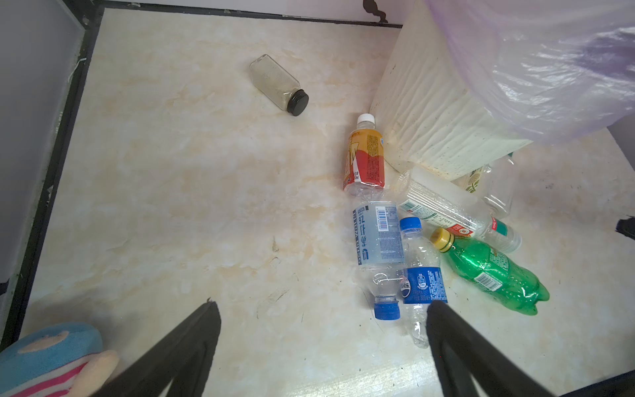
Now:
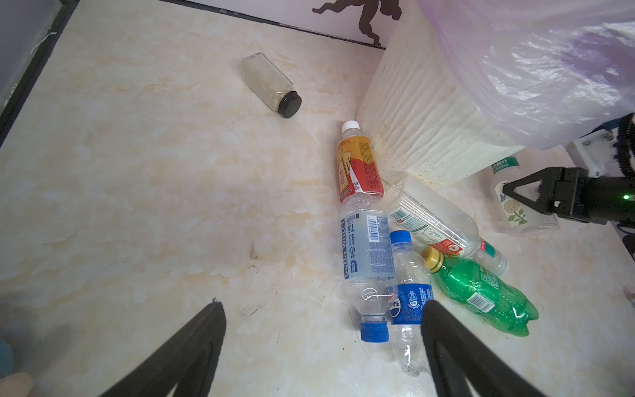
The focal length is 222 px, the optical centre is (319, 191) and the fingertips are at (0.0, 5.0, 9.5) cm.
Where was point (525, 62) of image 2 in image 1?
[535, 70]
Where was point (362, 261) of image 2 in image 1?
[373, 249]
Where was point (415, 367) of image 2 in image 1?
[425, 340]
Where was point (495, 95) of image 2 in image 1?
[506, 101]
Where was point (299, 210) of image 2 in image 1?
[313, 204]
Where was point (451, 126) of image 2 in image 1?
[464, 125]
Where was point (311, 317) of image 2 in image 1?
[330, 299]
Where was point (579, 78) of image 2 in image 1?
[596, 78]
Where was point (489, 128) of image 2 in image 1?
[502, 125]
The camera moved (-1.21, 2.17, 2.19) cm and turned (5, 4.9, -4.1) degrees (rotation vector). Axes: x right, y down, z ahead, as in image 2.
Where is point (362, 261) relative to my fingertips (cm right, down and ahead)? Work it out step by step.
Same point in image 1: (373, 249)
Lens distortion: small
With the camera's turn undone = (373, 249) rotated by (-5, -4.9, 4.1) degrees = (349, 272)
Shift in x = 349 - 362 = -13 px
Pixels from centre = 349 - 319 = 30 px
Depth = (focal length * move right - pixels from centre * move ahead) / shift = (222 * (-1.21) - 30 * 2.19) / (-13) = (-268.62 - 65.7) / (-13) = -334.32 / (-13) = 25.7 cm
Right of the camera ≈ 5.0 cm
Down from the camera ≈ 7.6 cm
From the fingertips = (right, down, depth) - fingertips = (5.0, 7.6, 25.7) - (0.0, 5.0, 9.5) = (5.0, 2.6, 16.2) cm
Between the fingers? no
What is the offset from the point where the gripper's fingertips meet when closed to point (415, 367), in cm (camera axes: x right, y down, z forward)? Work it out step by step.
Same point in image 1: (425, 340)
Lens distortion: small
With the camera's turn undone = (425, 340) rotated by (-5, -4.9, 4.1) degrees = (397, 371)
Shift in x = 397 - 415 = -18 px
Pixels from centre = 397 - 319 = 78 px
Depth = (focal length * move right - pixels from centre * move ahead) / shift = (222 * (-1.21) - 78 * 2.19) / (-18) = (-268.62 - 170.82) / (-18) = -439.44 / (-18) = 24.4 cm
Right of the camera ≈ 10.6 cm
Down from the camera ≈ 18.2 cm
From the fingertips = (right, down, depth) - fingertips = (10.6, 18.2, 24.4) - (0.0, 5.0, 9.5) = (10.6, 13.2, 14.9) cm
Between the fingers? no
